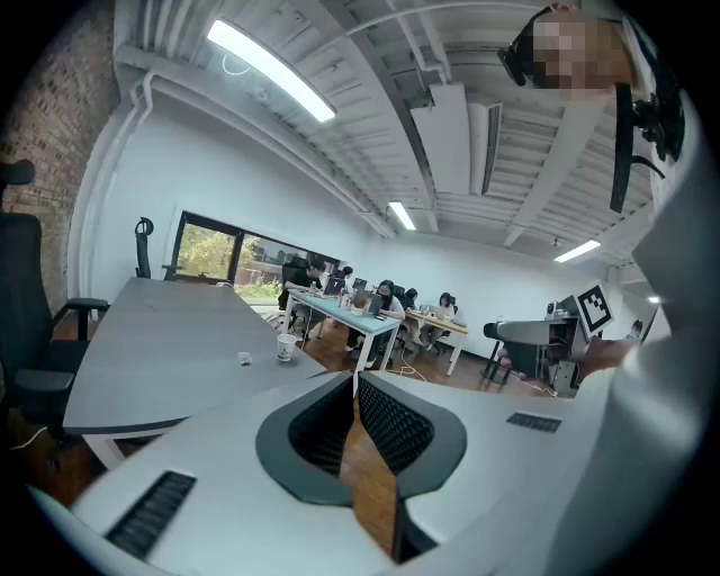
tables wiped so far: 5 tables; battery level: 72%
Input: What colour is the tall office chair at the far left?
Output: The office chair is black.
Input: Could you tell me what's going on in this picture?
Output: It's a fisheye view of an office with a brick wall on one side, where several people sit working at desks near a window, with dark gripper parts in the foreground.
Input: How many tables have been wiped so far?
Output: 5 tables
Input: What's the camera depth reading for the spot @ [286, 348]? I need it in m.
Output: 0.58m
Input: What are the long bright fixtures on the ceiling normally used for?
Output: They are used to light up the room.
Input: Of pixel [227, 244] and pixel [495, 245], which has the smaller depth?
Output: pixel [227, 244]
